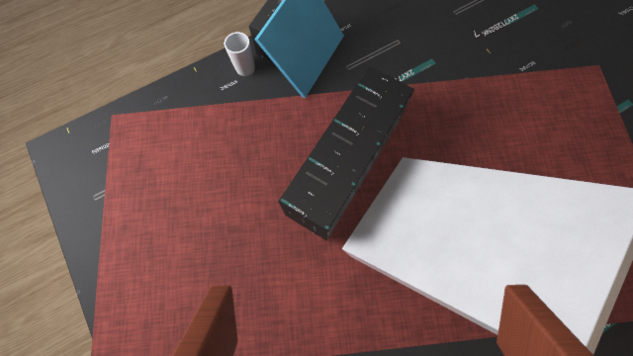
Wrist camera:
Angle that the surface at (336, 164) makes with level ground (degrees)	0
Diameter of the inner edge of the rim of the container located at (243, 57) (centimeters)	2.7
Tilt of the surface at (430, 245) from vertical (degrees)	43
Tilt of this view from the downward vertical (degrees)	18
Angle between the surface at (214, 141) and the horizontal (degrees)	0
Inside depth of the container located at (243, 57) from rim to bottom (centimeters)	4.5
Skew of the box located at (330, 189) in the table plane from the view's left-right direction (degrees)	58
